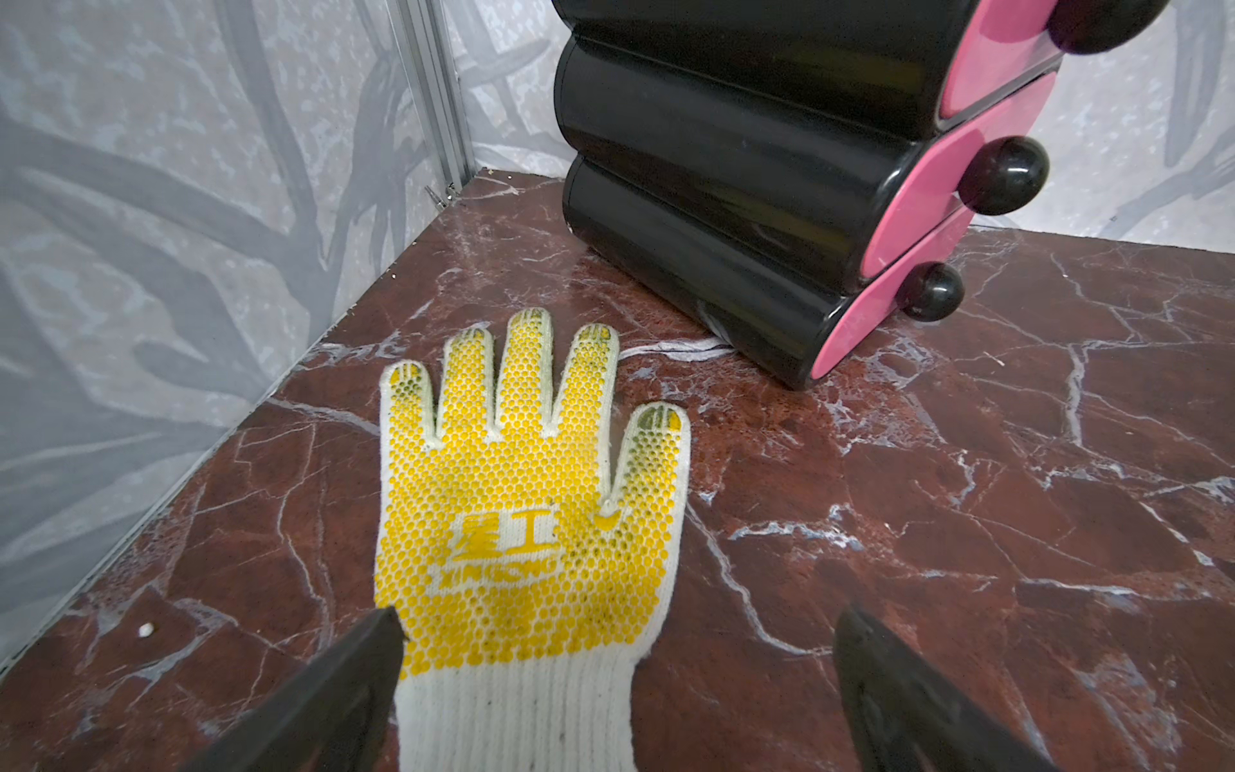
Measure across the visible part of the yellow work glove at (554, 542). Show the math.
Real size ≈ 12.1 cm
Edge pixels: (378, 537), (678, 546)
Size in the image = sqrt((678 - 378)^2 + (546 - 537)^2) = 300 px
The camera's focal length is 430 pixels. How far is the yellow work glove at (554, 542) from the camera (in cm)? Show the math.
Distance = focal length * real size / size in the image = 430 * 12.1 / 300 = 17.3 cm
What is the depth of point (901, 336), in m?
0.27
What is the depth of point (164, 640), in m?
0.16
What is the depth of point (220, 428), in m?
0.27
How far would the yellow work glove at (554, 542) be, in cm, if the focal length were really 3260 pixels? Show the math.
Distance = focal length * real size / size in the image = 3260 * 12.1 / 300 = 131.5 cm
